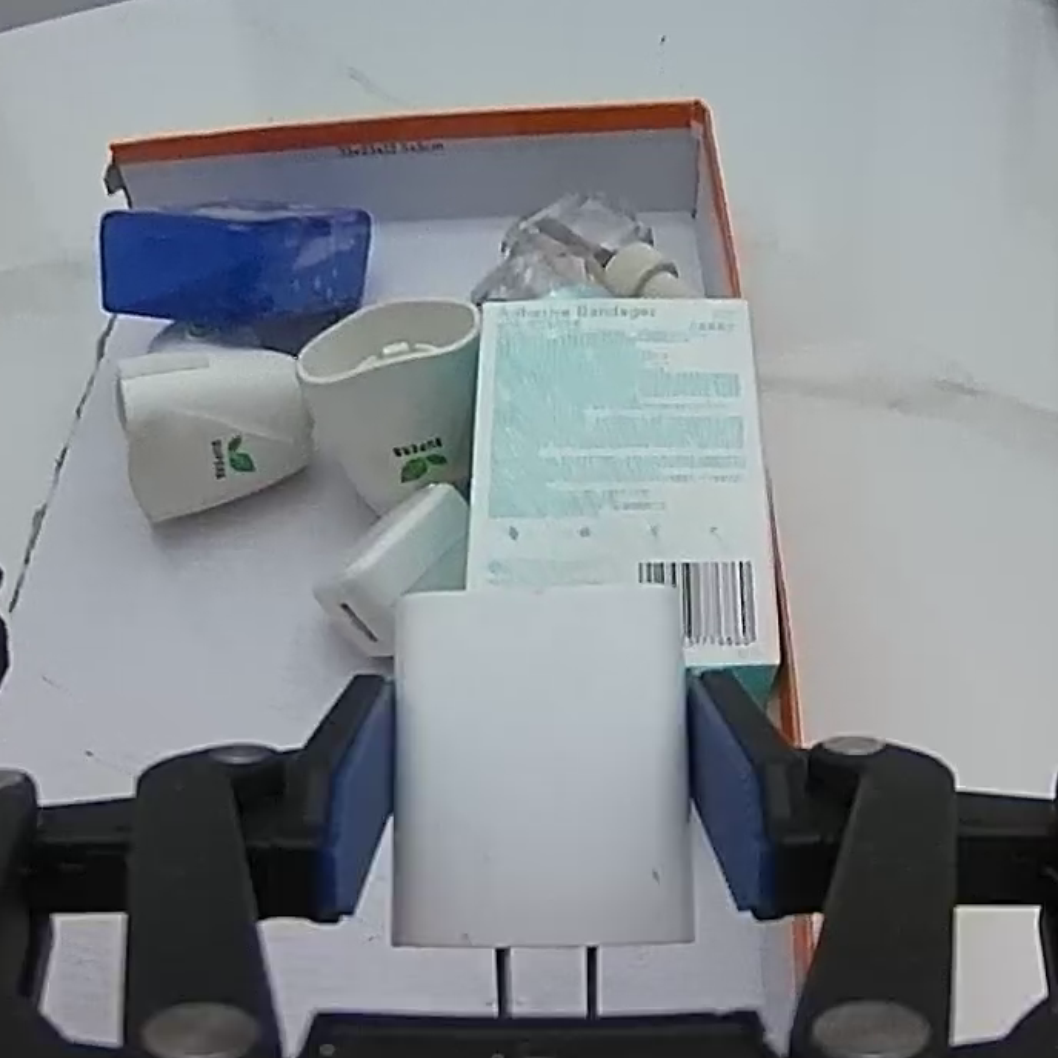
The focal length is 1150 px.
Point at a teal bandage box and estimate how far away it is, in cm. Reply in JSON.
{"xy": [623, 448], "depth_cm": 27.0}
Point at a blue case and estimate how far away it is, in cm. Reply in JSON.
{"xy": [234, 259], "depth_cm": 33.2}
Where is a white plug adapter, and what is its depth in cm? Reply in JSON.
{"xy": [542, 771], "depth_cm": 12.4}
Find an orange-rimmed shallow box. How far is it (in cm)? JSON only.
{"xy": [709, 214], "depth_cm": 38.2}
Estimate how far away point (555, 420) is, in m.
0.275
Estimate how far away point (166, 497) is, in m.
0.331
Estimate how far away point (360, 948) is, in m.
0.255
